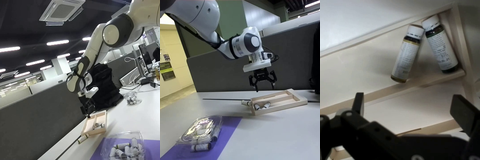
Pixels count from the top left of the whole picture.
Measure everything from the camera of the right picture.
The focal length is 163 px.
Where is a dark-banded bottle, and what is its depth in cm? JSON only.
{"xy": [442, 48], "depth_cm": 21.2}
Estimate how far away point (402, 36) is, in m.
0.234
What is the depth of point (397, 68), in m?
0.232
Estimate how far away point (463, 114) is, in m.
0.138
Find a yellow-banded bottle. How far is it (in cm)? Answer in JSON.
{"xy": [405, 58], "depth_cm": 22.2}
